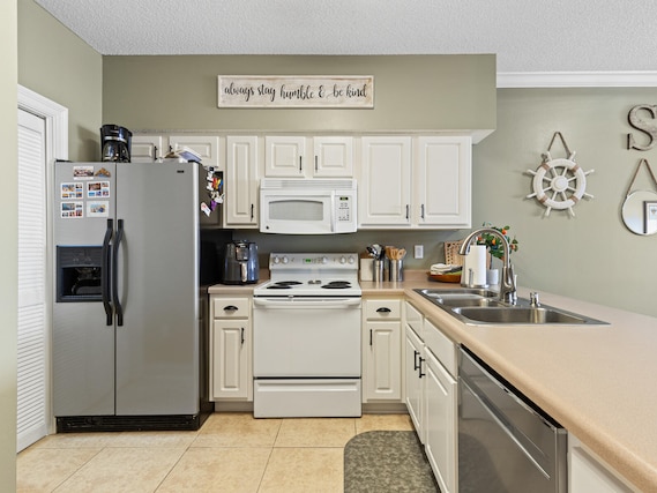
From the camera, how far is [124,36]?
8.45ft

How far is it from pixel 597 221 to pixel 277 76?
2.94 metres

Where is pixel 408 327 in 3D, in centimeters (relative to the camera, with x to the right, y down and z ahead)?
(53, 53, 233)

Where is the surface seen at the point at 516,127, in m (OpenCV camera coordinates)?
(1.64, -1.04, 3.05)

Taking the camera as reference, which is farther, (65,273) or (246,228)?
(246,228)

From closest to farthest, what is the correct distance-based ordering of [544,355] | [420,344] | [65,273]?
[544,355] < [420,344] < [65,273]

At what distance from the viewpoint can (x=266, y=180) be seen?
278cm

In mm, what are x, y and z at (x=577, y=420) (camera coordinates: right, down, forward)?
(447, 312, 623)

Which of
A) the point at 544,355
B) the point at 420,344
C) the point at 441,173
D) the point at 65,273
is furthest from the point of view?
the point at 441,173

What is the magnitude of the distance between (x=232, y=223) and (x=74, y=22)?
1664mm

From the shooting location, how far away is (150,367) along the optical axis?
90.9 inches

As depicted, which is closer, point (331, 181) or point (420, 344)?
point (420, 344)

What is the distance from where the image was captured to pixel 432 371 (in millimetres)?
1708

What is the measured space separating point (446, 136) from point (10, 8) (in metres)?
2.50

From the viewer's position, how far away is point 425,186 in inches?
109

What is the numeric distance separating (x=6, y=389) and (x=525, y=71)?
12.2 ft

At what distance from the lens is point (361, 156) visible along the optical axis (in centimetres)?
279

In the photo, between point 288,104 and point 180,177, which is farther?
point 288,104

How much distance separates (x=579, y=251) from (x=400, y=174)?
5.73ft

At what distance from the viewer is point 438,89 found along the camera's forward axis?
107 inches

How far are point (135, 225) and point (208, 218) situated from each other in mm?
446

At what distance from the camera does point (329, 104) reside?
276cm

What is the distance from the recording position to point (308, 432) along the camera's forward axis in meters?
2.28
